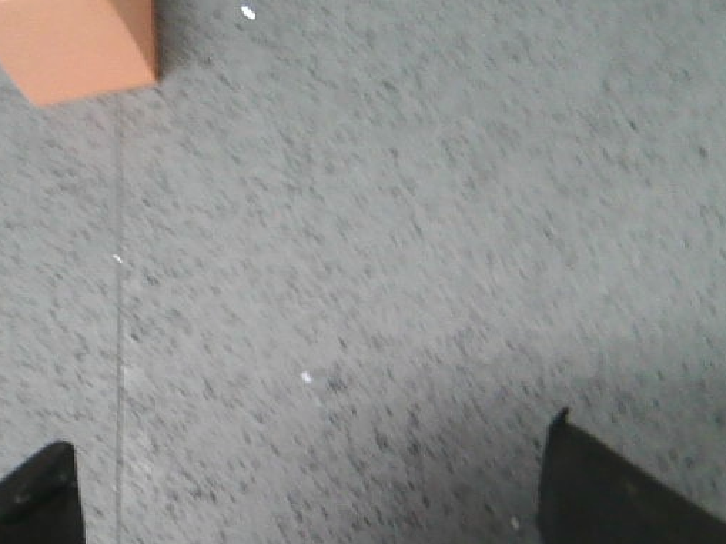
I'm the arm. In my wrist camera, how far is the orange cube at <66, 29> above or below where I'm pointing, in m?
0.070 m up.
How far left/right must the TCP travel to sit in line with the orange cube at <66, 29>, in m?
Approximately 0.100 m left.
